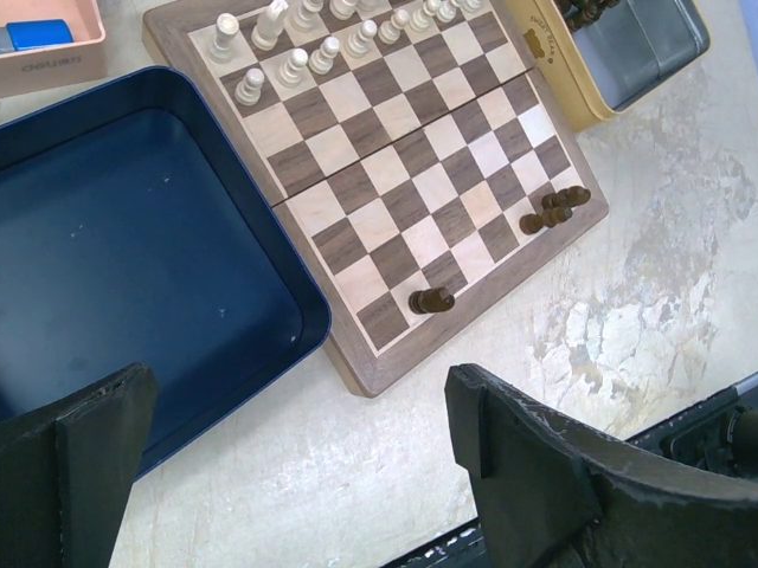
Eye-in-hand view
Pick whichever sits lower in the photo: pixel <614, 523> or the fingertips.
In the photo, pixel <614, 523> appears lower than the fingertips.
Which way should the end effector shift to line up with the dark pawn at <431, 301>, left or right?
With the gripper as reference, the dark pawn at <431, 301> sits to the right.
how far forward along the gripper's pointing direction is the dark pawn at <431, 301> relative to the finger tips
To be level with the dark pawn at <431, 301>, the gripper must still advance 14 cm.
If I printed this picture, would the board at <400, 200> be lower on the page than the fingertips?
No.
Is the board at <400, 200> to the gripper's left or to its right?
For alignment with the board at <400, 200>, the direction of travel is right.
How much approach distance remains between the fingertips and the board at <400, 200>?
Moving straight along its axis, the tool tip reaches the level of the board at <400, 200> after 21 cm.
